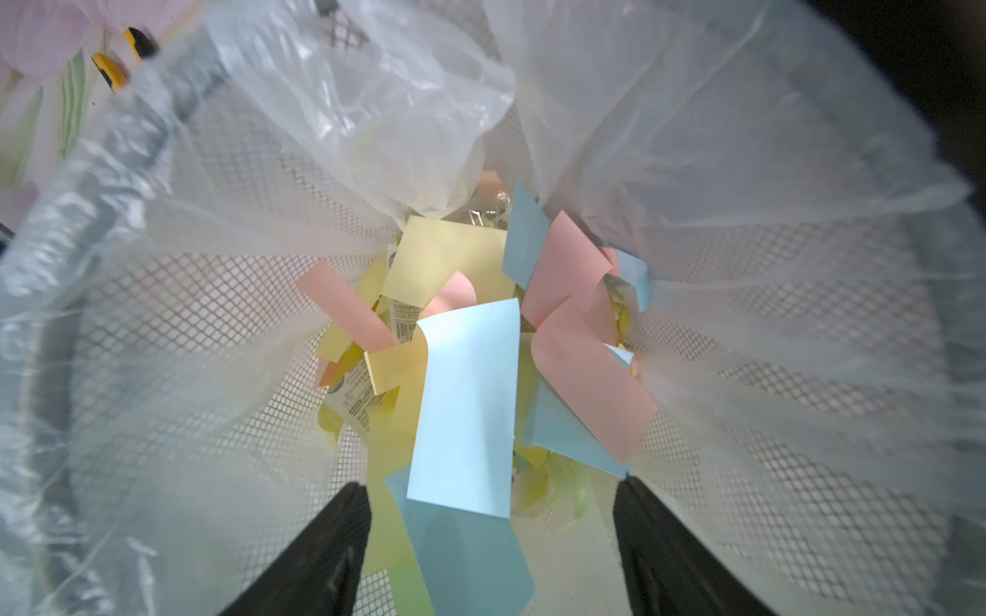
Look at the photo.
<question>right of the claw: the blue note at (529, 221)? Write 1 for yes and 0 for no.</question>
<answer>1</answer>
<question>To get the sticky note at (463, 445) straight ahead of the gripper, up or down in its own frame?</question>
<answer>down</answer>
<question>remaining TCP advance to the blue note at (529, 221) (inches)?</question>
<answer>5.1</answer>
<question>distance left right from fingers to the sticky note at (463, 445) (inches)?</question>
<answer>left by 0.4</answer>
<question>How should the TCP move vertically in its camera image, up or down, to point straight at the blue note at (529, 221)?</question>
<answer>up</answer>
